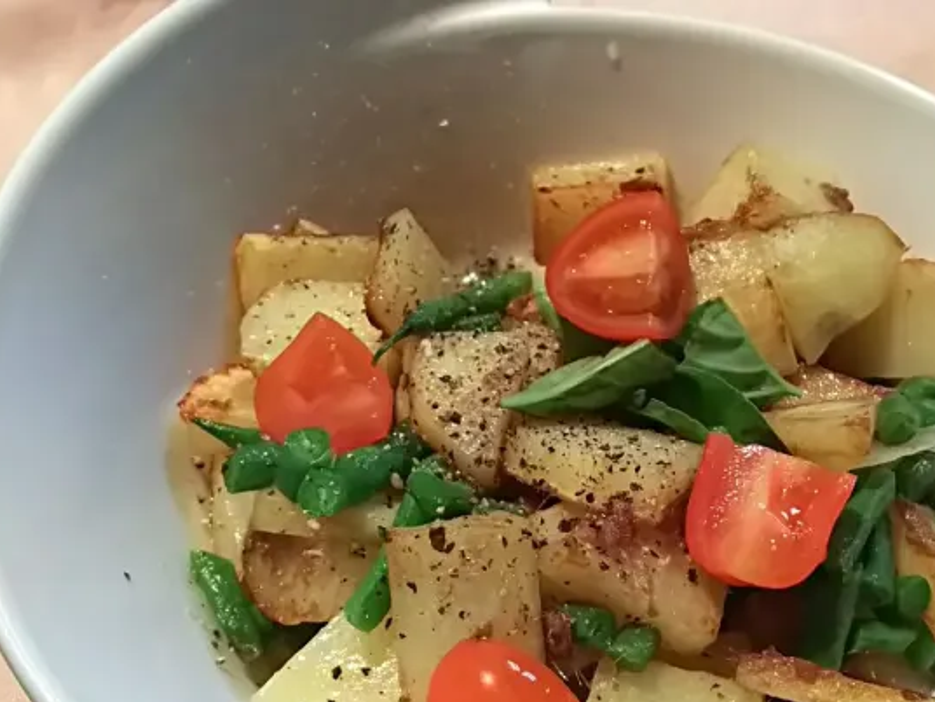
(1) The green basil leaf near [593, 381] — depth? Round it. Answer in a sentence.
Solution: The distance from the camera to the green basil leaf near [593, 381] comes out to 36 cm.
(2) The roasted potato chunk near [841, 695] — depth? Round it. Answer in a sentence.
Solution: The distance from the camera to the roasted potato chunk near [841, 695] comes out to 33 cm.
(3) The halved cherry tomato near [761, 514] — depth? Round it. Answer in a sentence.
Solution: The distance from the camera to the halved cherry tomato near [761, 514] comes out to 34 cm.
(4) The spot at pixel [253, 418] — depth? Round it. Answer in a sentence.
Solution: The distance from the camera to the spot at pixel [253, 418] comes out to 38 cm.
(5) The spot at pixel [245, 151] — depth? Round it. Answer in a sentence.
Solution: The distance from the camera to the spot at pixel [245, 151] comes out to 40 cm.
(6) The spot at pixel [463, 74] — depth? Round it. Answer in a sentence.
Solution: The distance from the camera to the spot at pixel [463, 74] comes out to 41 cm.
